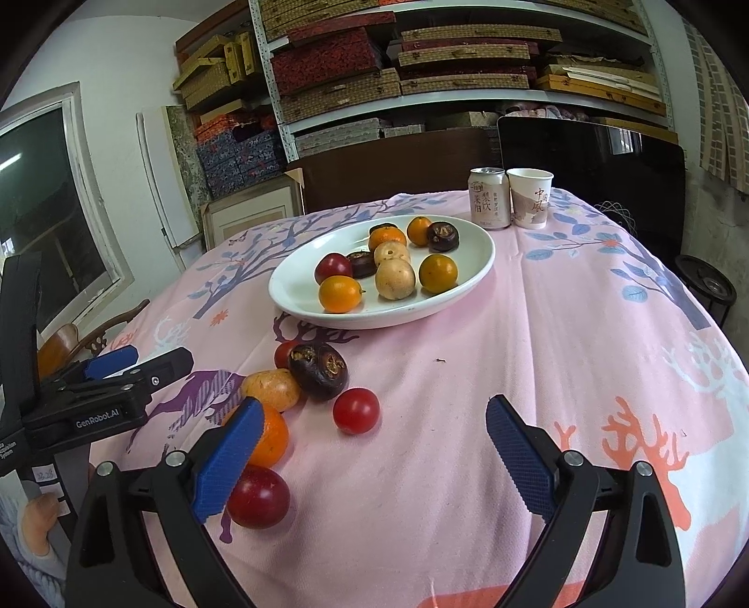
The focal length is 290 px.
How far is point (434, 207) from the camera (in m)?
0.525
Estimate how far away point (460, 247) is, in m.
0.344
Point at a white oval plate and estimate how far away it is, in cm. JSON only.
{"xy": [300, 295], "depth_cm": 31.9}
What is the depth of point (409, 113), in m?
1.082
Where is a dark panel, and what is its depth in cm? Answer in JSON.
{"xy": [595, 164], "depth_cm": 76.6}
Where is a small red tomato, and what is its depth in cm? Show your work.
Position in the image: (356, 410)
Edge pixels: (332, 411), (380, 411)
Span in pixels = 380 - 332 = 48 px
Real span ≈ 3.0 cm
Depth = focal length × real span / span in pixels = 290 × 3.0 / 48 = 18.1 cm
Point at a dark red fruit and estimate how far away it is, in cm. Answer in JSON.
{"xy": [259, 497], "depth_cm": 12.2}
